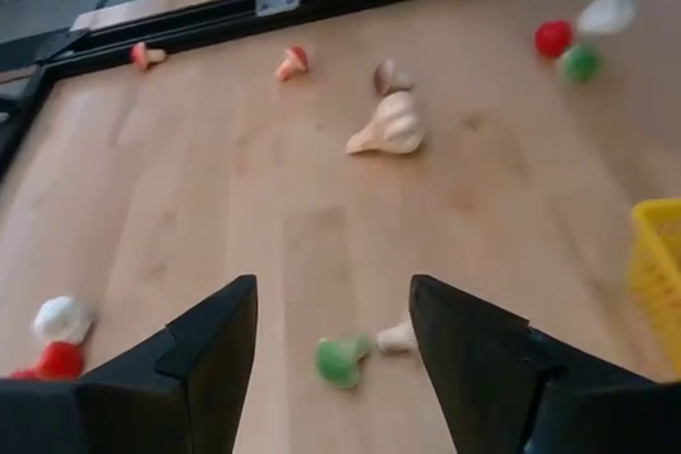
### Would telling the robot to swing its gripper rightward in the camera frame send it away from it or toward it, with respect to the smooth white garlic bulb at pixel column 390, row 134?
toward it

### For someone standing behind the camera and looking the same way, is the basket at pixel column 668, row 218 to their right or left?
right

